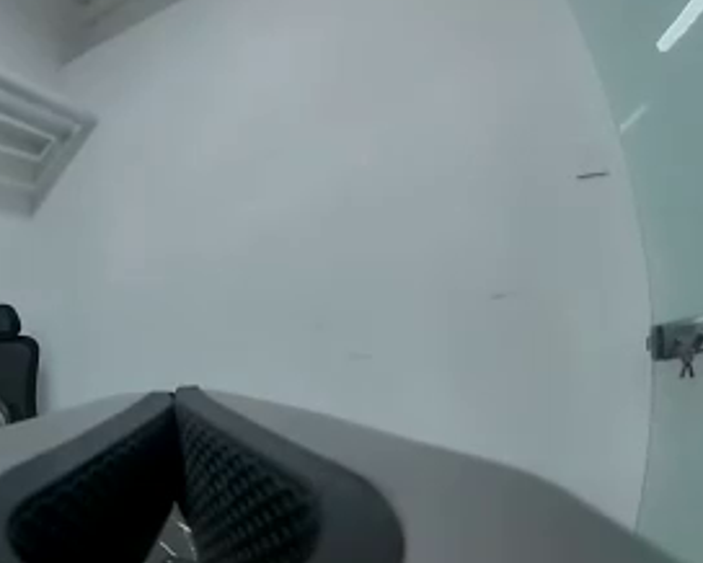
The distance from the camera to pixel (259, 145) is 126 cm.
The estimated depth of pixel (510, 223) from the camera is 110 cm.
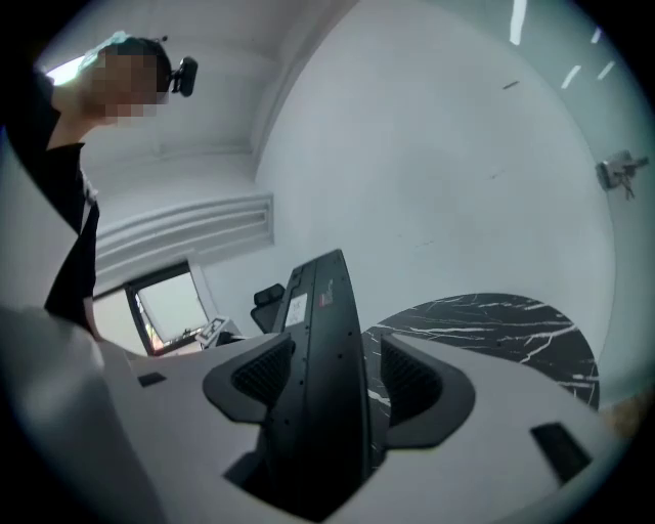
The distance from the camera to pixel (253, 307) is 159 cm.
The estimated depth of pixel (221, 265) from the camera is 153 cm.
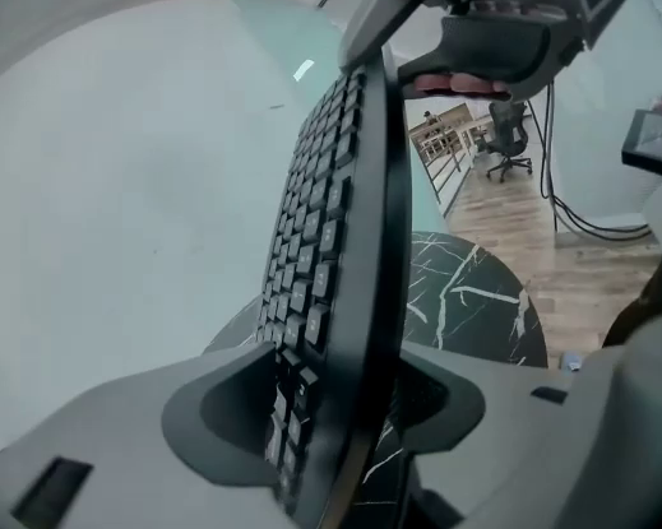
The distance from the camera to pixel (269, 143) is 75 cm.
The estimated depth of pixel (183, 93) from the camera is 50 cm.
